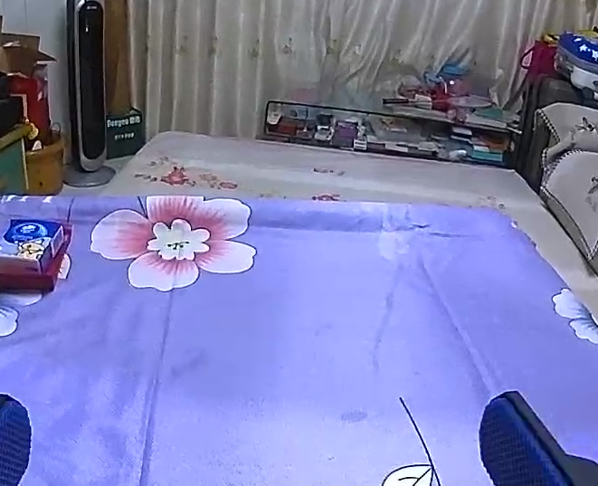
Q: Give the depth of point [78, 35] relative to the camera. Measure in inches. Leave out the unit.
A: 86.2
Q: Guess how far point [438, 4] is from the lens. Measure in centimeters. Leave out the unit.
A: 268.7
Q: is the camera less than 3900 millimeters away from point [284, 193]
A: Yes.
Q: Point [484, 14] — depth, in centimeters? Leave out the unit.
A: 267.6
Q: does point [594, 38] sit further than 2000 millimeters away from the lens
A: Yes.
